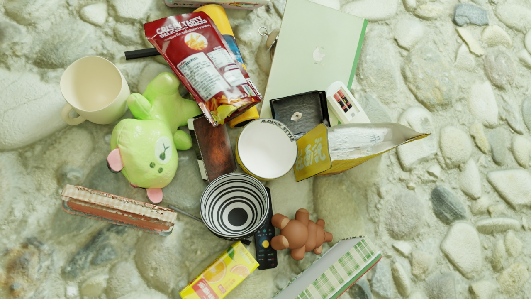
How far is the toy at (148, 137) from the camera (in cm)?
66.1
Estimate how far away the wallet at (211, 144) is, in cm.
69.2
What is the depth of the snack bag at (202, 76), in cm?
65.8
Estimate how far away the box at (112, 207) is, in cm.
63.2
